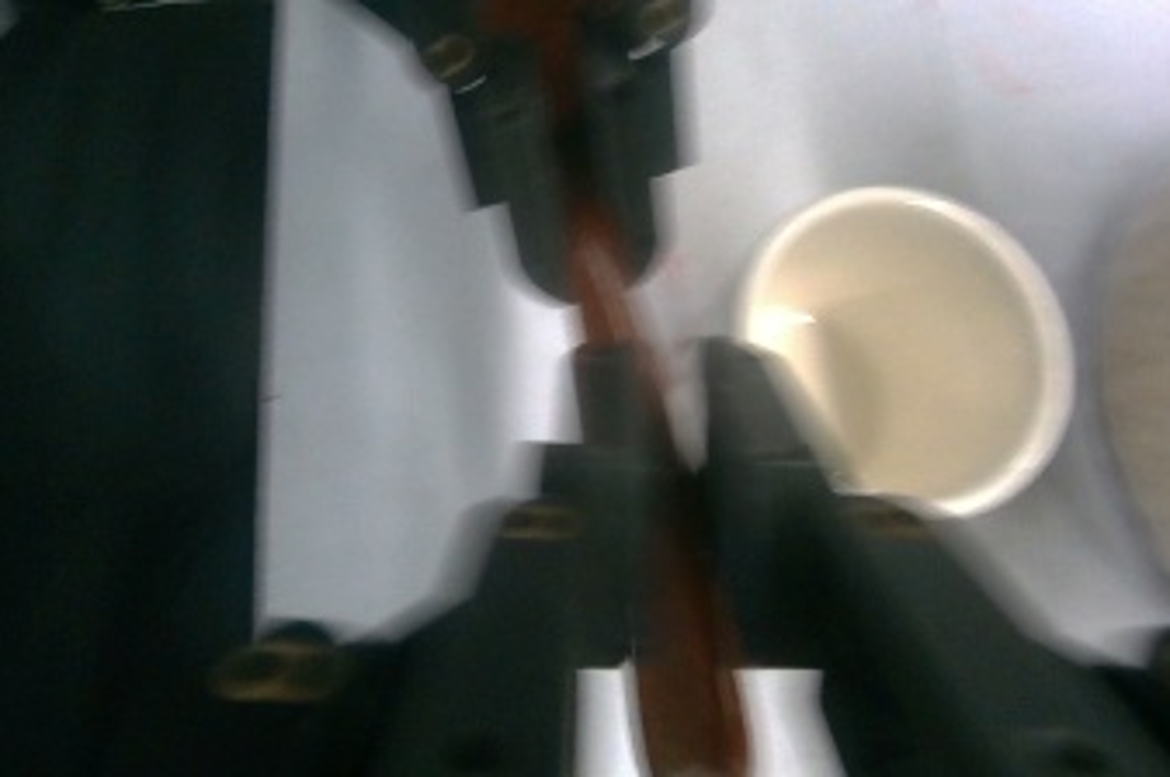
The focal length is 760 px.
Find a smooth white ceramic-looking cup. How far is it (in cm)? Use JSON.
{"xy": [900, 303], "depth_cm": 17.2}
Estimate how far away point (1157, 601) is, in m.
0.200
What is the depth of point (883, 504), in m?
0.073
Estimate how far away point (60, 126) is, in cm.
26.9
